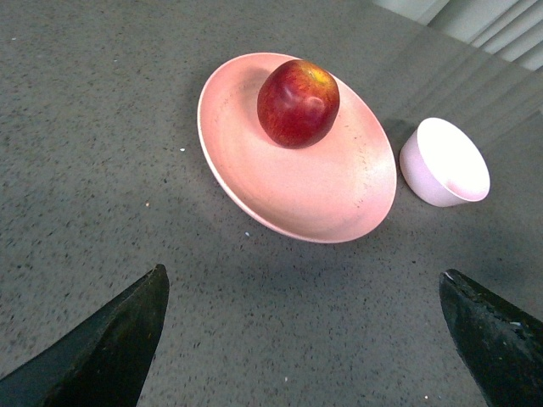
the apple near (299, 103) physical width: 3 inches
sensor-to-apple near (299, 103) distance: 12 inches
